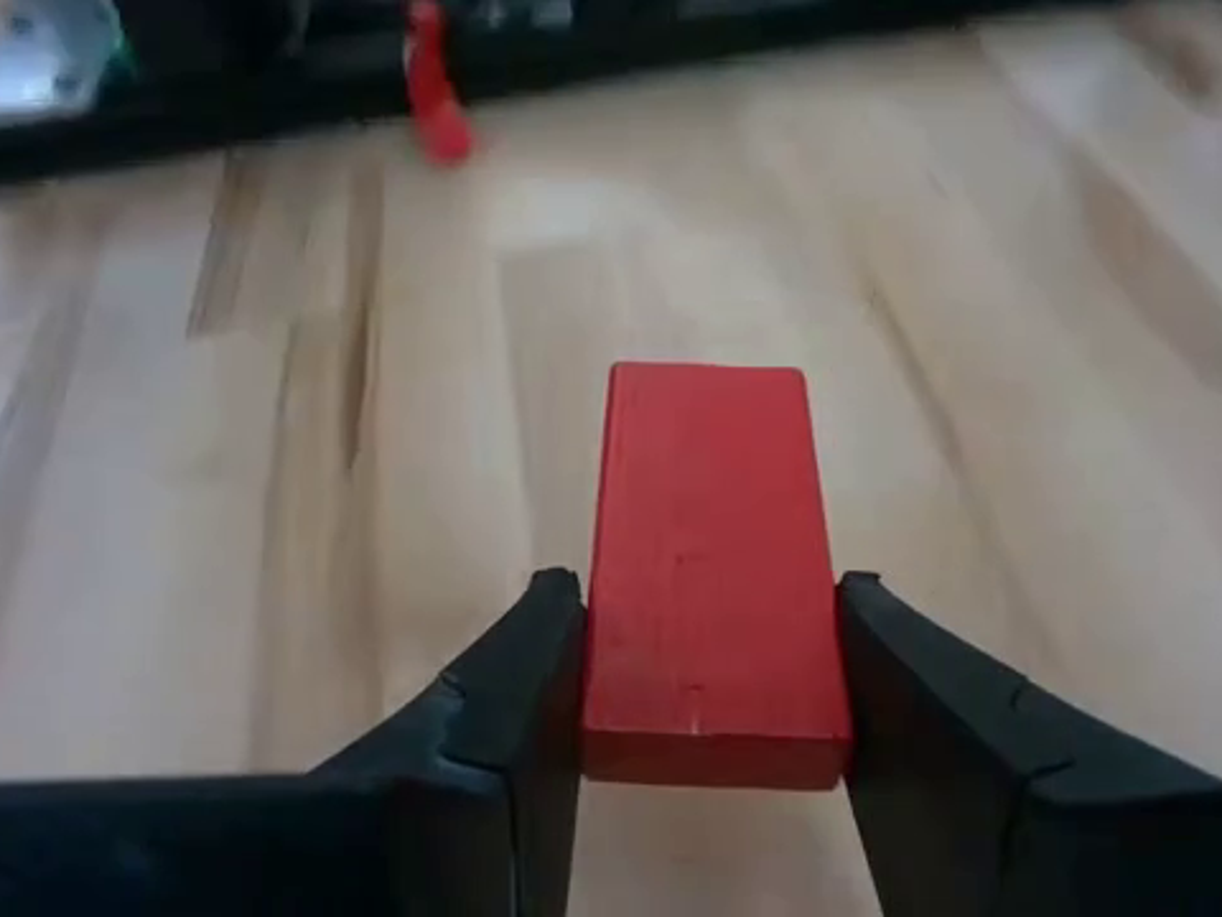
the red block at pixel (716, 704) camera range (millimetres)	88
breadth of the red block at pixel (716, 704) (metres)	0.03
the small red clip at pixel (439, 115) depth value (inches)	10
